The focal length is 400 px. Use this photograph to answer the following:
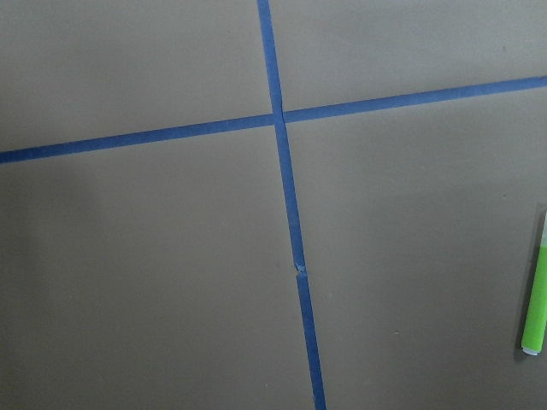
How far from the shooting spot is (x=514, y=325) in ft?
1.184

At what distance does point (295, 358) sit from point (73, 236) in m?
0.224

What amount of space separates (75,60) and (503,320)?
44.4cm

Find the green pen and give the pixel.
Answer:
(536, 300)

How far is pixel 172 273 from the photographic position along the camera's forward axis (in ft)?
1.149

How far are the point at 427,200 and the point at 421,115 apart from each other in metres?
0.075

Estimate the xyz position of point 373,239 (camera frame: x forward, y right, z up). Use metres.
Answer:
(0.354, 0.088, -0.029)

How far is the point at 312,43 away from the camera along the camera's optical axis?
34.5cm

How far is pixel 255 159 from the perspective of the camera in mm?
348

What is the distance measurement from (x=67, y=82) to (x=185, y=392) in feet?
0.953

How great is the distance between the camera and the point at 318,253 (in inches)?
13.90

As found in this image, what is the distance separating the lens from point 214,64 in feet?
1.126

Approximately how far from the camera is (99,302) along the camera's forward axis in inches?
13.76

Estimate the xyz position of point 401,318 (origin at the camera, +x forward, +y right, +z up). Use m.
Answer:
(0.358, 0.115, -0.100)

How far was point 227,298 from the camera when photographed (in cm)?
35.3
